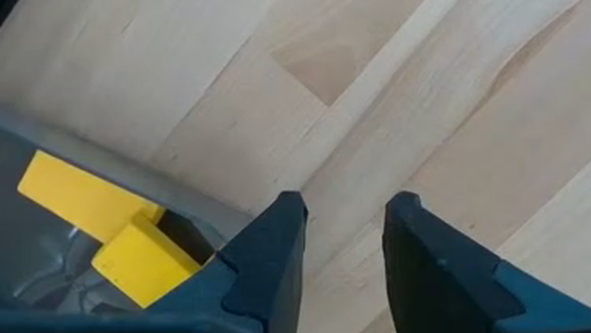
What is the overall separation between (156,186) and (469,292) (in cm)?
18.4

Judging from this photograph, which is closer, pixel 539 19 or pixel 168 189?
pixel 539 19

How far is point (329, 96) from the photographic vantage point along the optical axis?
220 mm

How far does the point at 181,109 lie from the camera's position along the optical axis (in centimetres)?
23.3

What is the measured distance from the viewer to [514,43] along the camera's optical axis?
203mm

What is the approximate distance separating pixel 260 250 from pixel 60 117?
203 millimetres

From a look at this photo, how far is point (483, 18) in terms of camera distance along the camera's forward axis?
20.3 centimetres

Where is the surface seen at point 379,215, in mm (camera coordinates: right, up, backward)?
(37, -21, -225)

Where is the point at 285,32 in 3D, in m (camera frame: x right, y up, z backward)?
(-0.005, 0.059, -0.219)

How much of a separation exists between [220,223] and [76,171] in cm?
6.7

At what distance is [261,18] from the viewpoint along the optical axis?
22.0 cm

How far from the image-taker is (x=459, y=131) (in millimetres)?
213

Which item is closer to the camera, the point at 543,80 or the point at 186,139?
the point at 543,80

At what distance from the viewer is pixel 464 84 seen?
0.686 ft

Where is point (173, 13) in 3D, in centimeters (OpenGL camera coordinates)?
(-5.5, 7.0, -22.6)

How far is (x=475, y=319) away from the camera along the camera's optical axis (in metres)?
0.062

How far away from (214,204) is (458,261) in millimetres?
171

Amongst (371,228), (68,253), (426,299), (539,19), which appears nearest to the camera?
(426,299)

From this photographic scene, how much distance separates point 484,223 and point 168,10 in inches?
6.60

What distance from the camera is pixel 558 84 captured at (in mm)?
202

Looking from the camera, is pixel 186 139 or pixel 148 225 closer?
pixel 148 225

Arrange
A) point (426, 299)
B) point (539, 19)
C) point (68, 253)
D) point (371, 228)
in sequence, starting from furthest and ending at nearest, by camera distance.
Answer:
point (68, 253), point (371, 228), point (539, 19), point (426, 299)

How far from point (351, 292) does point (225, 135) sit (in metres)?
0.091
